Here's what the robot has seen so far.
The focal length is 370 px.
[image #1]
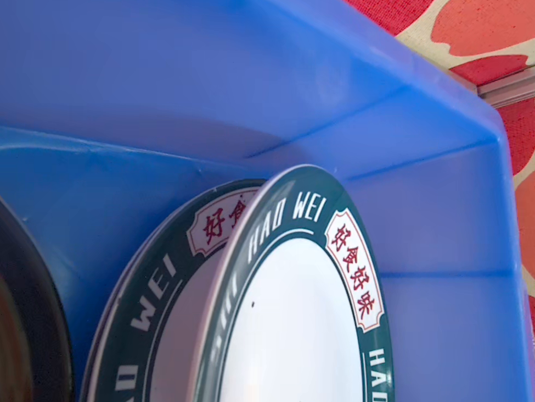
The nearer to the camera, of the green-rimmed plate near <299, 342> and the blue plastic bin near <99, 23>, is the blue plastic bin.
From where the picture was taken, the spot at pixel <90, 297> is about 13.0 centimeters away.
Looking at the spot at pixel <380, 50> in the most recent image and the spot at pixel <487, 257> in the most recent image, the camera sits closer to the spot at pixel <380, 50> in the most recent image.
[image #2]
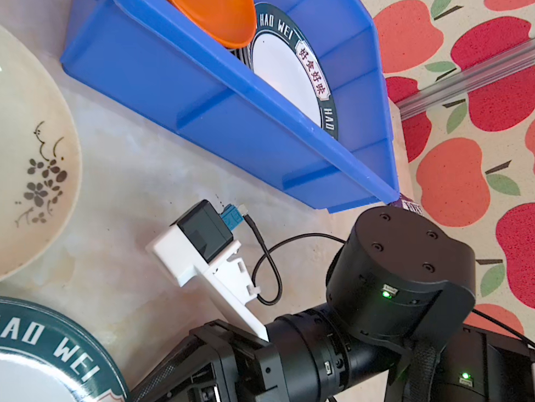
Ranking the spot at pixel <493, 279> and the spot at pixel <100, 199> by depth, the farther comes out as the spot at pixel <493, 279>.
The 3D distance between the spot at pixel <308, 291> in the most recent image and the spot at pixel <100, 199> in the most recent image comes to 26.1 centimeters.
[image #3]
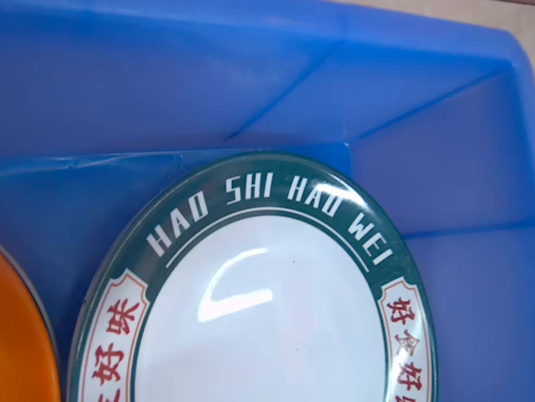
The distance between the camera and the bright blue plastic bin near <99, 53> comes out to 9.0 centimeters.
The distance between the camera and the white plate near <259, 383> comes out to 17.1 centimeters.
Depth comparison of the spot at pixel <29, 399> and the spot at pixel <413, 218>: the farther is the spot at pixel <413, 218>.
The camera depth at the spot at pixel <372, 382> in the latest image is 19.9 centimeters.
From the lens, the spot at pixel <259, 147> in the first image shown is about 17.5 centimeters away.
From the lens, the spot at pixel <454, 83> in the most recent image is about 17.7 centimeters away.
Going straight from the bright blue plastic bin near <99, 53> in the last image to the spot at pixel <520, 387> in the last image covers 20.5 centimeters.
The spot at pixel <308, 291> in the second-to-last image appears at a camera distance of 42.5 centimeters.
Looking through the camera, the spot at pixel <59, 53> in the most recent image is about 8.6 centimeters away.
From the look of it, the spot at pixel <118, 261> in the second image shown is 24.3 centimeters from the camera.
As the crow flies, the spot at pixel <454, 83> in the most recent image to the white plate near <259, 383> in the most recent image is 15.4 centimeters.
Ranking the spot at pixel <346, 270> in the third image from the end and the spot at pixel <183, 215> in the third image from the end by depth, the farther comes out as the spot at pixel <346, 270> in the third image from the end.
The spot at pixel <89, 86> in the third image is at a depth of 10.3 centimeters.
